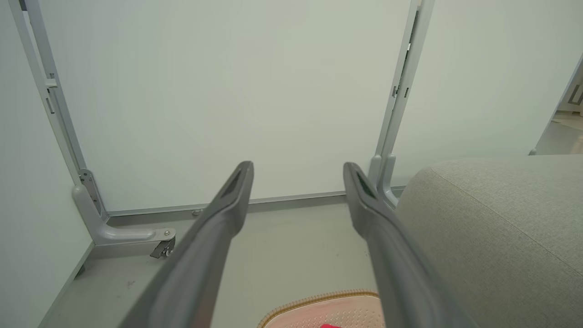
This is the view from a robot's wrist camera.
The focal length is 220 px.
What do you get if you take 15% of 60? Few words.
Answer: It comes to 9
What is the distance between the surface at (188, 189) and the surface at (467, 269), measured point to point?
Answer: 745 mm
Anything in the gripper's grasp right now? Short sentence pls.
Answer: No, the fingers are open with nothing between their tips.
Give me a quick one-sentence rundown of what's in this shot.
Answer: Two grey gripper fingers point toward white panels in grey metal frames, with a light grey fabric-covered object on the right and a pinkish item with a tan rim at the bottom.
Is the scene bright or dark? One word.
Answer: Bright
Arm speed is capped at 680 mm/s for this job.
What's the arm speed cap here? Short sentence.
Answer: The arm speed is capped at 680 mm/s.
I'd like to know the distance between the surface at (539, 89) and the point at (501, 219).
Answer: 918 mm
